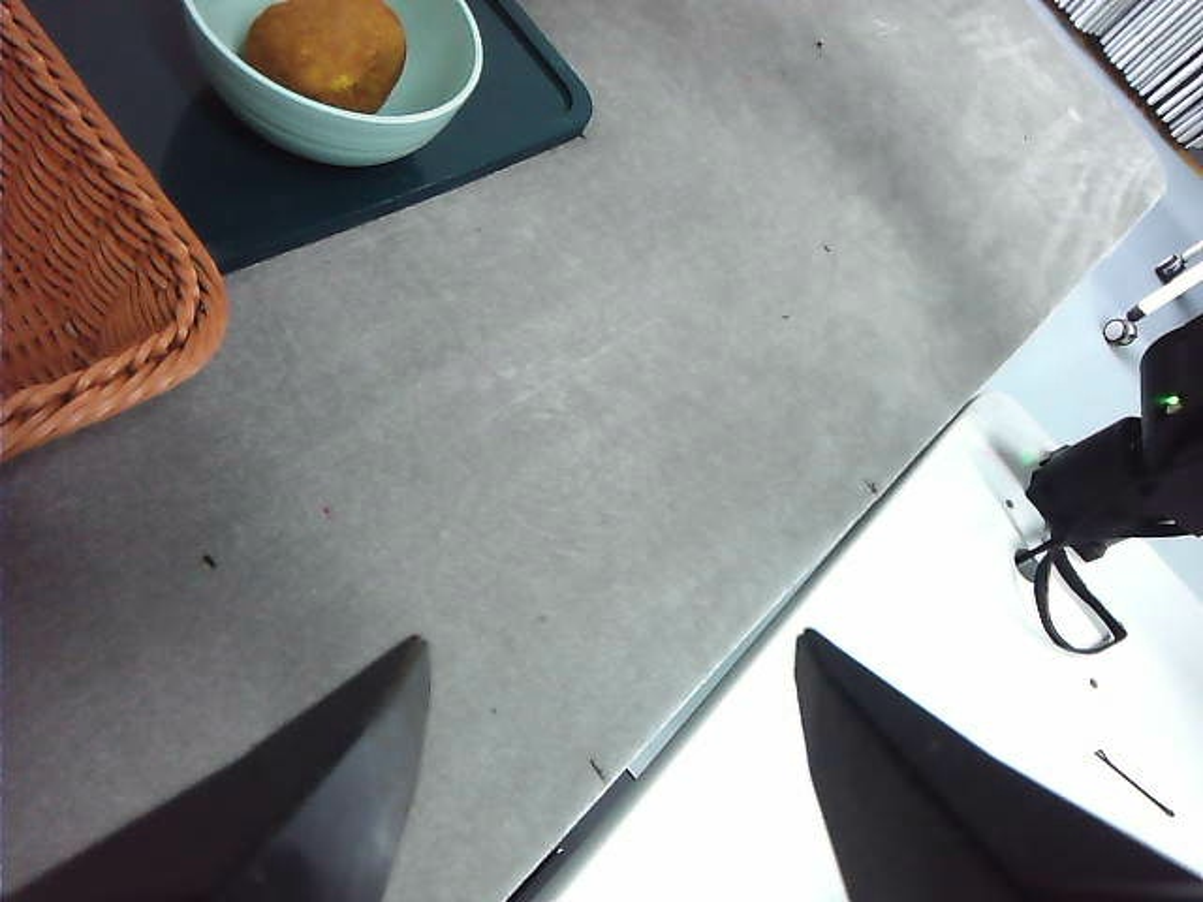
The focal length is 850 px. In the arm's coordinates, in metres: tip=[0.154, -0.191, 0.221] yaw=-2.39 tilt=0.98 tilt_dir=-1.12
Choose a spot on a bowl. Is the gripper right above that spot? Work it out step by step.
Bowl: pixel (444, 55)
Going straight down, the gripper lands at: (374, 842)
Error right in the image ≈ -0.024 m (measured parallel to the ground, though from here the point appears right of the landing spot)
Error up in the image ≈ 0.320 m
Image right, in the arm's axes = (cos(yaw), sin(yaw)) = (cos(-2.39), sin(-2.39)) = (-0.731, -0.683)
Image up, in the arm's axes = (-sin(yaw), cos(yaw)) = (0.683, -0.731)
Move = error right · image right + error up · image up = -0.024 · (-0.731, -0.683) + 0.320 · (0.683, -0.731) = (0.236, -0.218) m
Target = tip + move = (0.154, -0.191) + (0.236, -0.218) = (0.390, -0.409) m
Length of the move = √(0.236² + (-0.218)²) = 0.321 m
Lined up (within 0.02 m)? 0.321 ≥ 0.02, so no
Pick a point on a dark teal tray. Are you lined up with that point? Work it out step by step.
Dark teal tray: pixel (256, 202)
Going straight down, the gripper lands at: (374, 842)
Error right in the image ≈ -0.085 m
Error up in the image ≈ 0.241 m
Image right, in the arm's axes = (cos(yaw), sin(yaw)) = (cos(-2.39), sin(-2.39)) = (-0.731, -0.683)
Image up, in the arm's axes = (-sin(yaw), cos(yaw)) = (0.683, -0.731)
Move = error right · image right + error up · image up = -0.085 · (-0.731, -0.683) + 0.241 · (0.683, -0.731) = (0.227, -0.118) m
Target = tip + move = (0.154, -0.191) + (0.227, -0.118) = (0.381, -0.309) m
Length of the move = √(0.227² + (-0.118)²) = 0.256 m
Lined up (within 0.02 m)? 0.256 ≥ 0.02, so no
